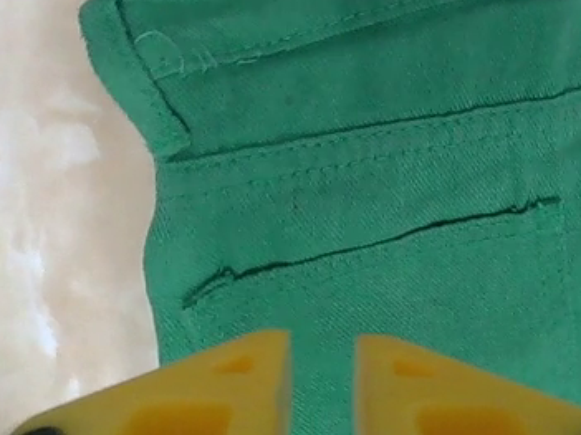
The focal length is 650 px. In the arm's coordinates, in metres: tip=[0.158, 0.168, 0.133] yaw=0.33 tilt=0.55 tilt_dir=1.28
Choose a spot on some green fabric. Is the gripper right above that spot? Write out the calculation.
Green fabric: at (391, 100)
Spot straight below the gripper: (202, 231)
Gap right in the image ≈ 0.062 m
Gap up in the image ≈ 0.041 m
Image right, in the arm's axes = (cos(yaw), sin(yaw)) = (cos(0.33), sin(0.33)) = (0.946, 0.324)
Image up, in the arm's axes = (-sin(yaw), cos(yaw)) = (-0.324, 0.946)
Move = gap right * image right + gap up * image up = 0.062 * (0.946, 0.324) + 0.041 * (-0.324, 0.946) = (0.045, 0.059) m
Goal = tip + move = (0.158, 0.168) + (0.045, 0.059) = (0.203, 0.227) m
Length of the move = sqrt(0.045^2 + 0.059^2) = 0.074 m
Lined up (within 0.02 m)? 0.074 >= 0.02, so no
